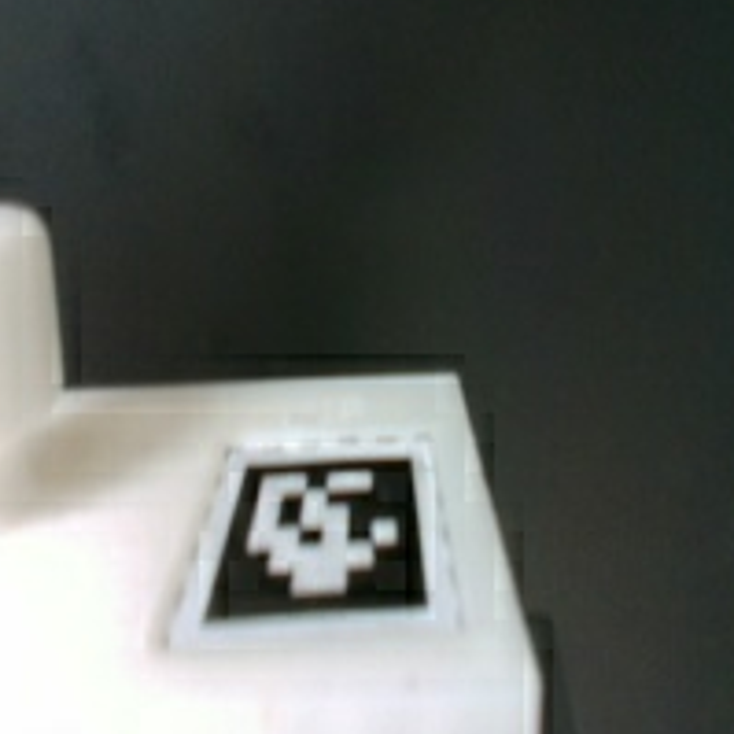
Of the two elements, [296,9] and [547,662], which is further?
[547,662]

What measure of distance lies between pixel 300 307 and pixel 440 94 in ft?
0.135

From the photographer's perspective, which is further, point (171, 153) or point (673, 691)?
point (673, 691)

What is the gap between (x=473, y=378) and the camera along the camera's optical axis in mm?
137

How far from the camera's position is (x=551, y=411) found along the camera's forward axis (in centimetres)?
13.9

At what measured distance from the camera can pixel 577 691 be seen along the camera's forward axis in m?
0.152

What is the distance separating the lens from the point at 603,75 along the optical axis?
127 mm

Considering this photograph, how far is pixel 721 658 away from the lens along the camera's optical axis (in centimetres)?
15.2

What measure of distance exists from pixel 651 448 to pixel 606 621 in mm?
28

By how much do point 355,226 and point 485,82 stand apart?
0.033 metres

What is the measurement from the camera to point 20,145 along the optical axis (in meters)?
0.125

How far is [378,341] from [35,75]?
7.9cm

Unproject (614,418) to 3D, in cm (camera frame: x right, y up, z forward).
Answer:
(6.0, -0.7, 14.0)

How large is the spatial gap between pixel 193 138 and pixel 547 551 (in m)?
0.100

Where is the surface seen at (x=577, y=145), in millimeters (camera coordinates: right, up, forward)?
(47, 28, 129)

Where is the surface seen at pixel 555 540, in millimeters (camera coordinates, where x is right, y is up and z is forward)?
(47, -24, 145)

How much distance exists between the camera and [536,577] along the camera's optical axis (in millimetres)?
146

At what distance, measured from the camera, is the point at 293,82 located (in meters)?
0.125

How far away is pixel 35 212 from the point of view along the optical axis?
5.01 inches

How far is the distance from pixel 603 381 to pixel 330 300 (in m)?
0.066
